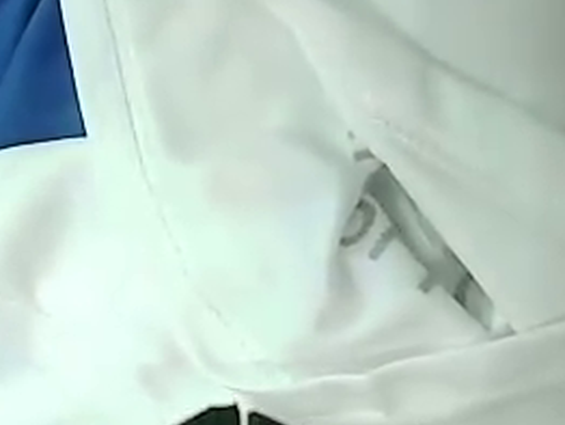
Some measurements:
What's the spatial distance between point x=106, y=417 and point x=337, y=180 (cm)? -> That's roughly 8.8 cm.
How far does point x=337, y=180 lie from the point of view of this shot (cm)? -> Its depth is about 22.2 cm.
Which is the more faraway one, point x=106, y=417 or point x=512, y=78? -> The farther one is point x=106, y=417.
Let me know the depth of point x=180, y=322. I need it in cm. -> About 23.9 cm.
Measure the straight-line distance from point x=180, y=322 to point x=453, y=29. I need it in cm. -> Approximately 9.5 cm.
